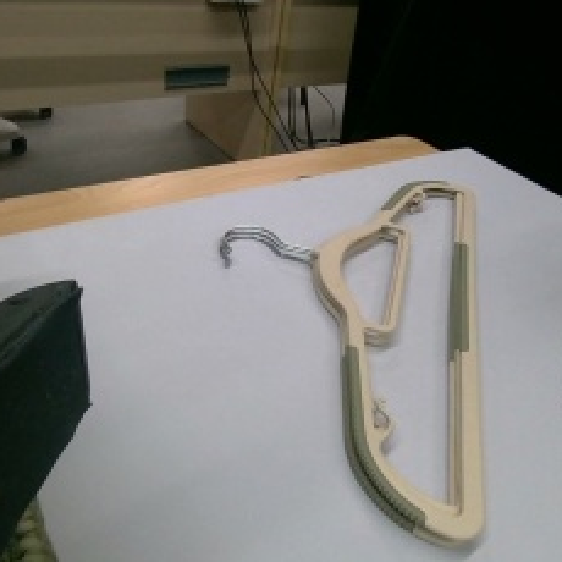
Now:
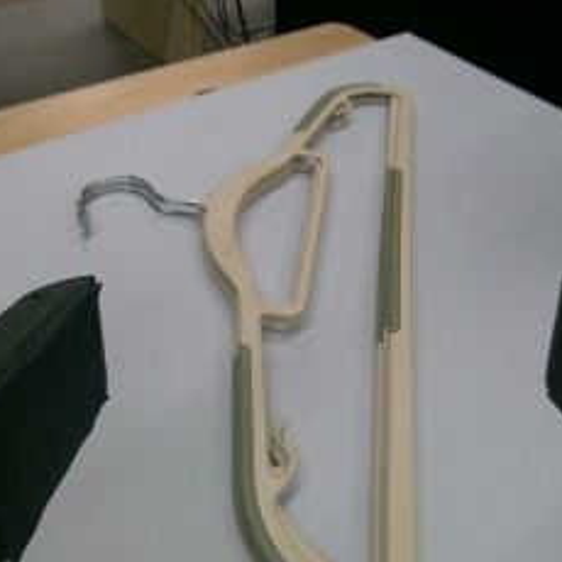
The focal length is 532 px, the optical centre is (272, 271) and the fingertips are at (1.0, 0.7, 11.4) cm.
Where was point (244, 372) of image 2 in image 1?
[353, 363]
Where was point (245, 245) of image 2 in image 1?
[348, 283]
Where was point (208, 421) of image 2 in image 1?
[326, 394]
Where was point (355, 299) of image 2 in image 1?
[432, 330]
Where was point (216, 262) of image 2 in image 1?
[327, 291]
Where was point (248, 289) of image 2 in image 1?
[353, 311]
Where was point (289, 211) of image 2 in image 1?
[378, 265]
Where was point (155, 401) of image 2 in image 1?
[284, 378]
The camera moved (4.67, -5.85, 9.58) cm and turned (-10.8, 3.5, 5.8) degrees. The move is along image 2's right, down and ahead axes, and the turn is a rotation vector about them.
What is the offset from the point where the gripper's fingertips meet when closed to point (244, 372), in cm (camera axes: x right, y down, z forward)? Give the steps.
Match in image 1: (353, 363)
Lens distortion: small
Without the rotation = (353, 363) rotated by (10.8, -3.5, -5.8) degrees = (323, 255)
Disparity in y = 255 - 372 = -117 px
Pixels from centre = 255 - 271 = -16 px
Depth = (focal length * move down - pixels from centre * move ahead) / disparity = (532 * (-5.85) - (-16) * 9.58) / (-117) = (-3112.2 - (-153.28)) / (-117) = -2958.92 / (-117) = 25.3 cm
Right of the camera = (x - centre x) * depth / focal length = (244 - 272) * 25.3 / 532 = -1.3 cm
Down from the camera = (y - centre y) * depth / focal length = (372 - 271) * 25.3 / 532 = 4.8 cm
From the fingertips = (right, down, depth) - fingertips = (-1.3, 4.8, 25.3) - (1.0, 0.7, 11.4) = (-2.3, 4.1, 13.9) cm
Between the fingers? no
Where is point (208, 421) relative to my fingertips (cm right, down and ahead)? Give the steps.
Match in image 1: (326, 394)
Lens distortion: small
Without the rotation = (326, 394) rotated by (10.8, -3.5, -5.8) degrees = (299, 287)
Disparity in y = 287 - 421 = -134 px
Pixels from centre = 287 - 271 = 16 px
Depth = (focal length * move down - pixels from centre * move ahead) / disparity = (532 * (-5.85) - 16 * 9.58) / (-134) = (-3112.2 - 153.28) / (-134) = -3265.48 / (-134) = 24.4 cm
Right of the camera = (x - centre x) * depth / focal length = (208 - 272) * 24.4 / 532 = -2.9 cm
Down from the camera = (y - centre y) * depth / focal length = (421 - 271) * 24.4 / 532 = 6.9 cm
From the fingertips = (right, down, depth) - fingertips = (-2.9, 6.9, 24.4) - (1.0, 0.7, 11.4) = (-3.9, 6.2, 13.0) cm
Between the fingers? no
